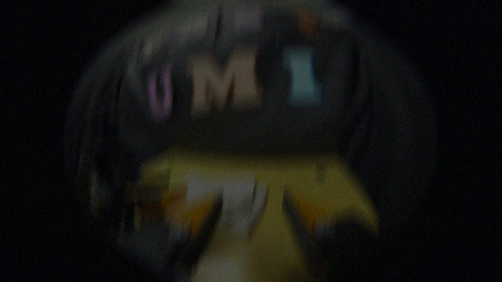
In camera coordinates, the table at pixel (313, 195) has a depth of 37.1 cm.
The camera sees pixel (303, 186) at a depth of 43.3 cm.
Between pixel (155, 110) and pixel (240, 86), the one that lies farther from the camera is pixel (155, 110).
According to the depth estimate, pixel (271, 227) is 27.3 cm from the camera.
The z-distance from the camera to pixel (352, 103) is 43.2 cm.
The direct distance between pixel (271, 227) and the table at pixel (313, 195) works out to 19.9 cm.
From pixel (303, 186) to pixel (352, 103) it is 50.2 cm.
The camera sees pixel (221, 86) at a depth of 54.8 cm.
